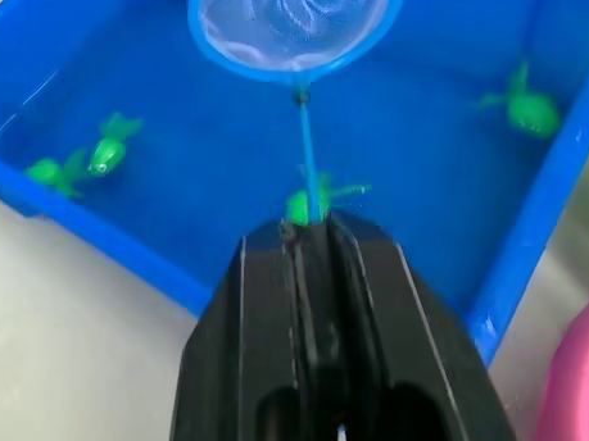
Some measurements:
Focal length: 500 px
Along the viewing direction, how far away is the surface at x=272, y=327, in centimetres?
~6.2 centimeters
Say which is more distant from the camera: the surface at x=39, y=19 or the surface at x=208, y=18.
the surface at x=39, y=19
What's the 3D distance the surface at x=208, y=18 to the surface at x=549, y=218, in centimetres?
~13.3 centimeters
